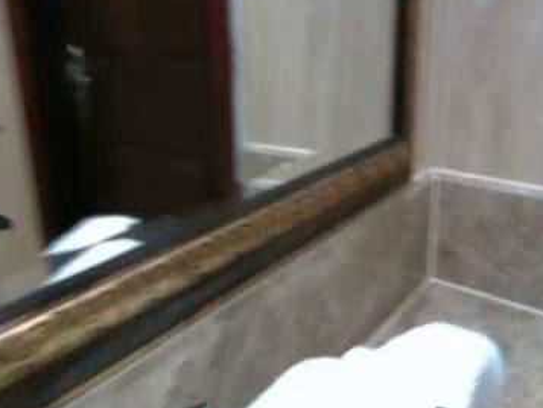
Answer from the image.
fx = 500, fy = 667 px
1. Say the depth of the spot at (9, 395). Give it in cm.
24.4 cm.
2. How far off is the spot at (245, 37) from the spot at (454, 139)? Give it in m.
0.373 m.
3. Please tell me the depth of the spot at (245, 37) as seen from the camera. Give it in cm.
85.6 cm.
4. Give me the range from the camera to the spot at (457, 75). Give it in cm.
65.8 cm.
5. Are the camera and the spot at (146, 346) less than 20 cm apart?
No.
